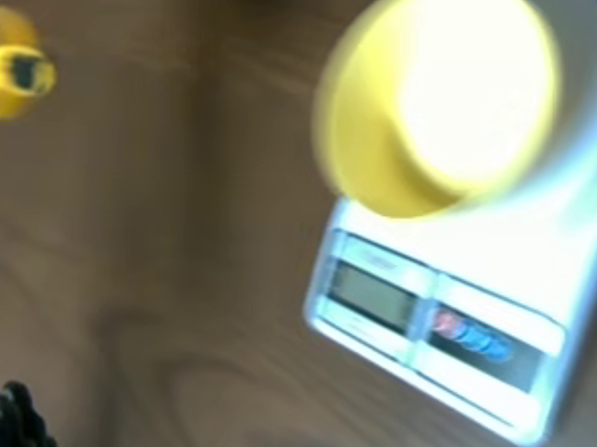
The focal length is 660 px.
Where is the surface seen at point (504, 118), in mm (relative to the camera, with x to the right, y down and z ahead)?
(103, -52, 316)

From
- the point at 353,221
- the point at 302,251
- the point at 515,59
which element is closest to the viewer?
the point at 515,59

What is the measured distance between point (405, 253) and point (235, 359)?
156 mm

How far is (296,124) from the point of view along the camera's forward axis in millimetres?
463

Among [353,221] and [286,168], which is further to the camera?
[286,168]

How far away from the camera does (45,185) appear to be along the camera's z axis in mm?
670

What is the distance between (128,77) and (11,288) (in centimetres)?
23.7

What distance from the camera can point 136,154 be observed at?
1.905 feet

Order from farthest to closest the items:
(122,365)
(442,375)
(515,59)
(122,365)
(442,375)
(515,59)

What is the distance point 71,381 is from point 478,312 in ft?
1.237

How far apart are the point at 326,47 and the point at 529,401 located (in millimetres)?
276

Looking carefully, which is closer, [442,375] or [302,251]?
[442,375]

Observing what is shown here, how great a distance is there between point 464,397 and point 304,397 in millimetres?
116

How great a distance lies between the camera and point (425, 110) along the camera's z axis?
34.3 centimetres

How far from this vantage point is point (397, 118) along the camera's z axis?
349 mm

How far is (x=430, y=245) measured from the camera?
0.344 meters

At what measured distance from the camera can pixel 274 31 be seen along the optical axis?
50.1cm

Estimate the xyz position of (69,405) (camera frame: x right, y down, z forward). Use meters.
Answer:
(-0.185, 0.148, 0.558)

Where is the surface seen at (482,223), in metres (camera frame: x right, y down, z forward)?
(0.090, 0.000, 0.315)

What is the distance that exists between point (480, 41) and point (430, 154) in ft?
0.210

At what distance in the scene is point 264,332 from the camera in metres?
0.439

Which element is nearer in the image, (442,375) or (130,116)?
(442,375)

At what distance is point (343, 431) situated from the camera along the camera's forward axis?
38.2 centimetres
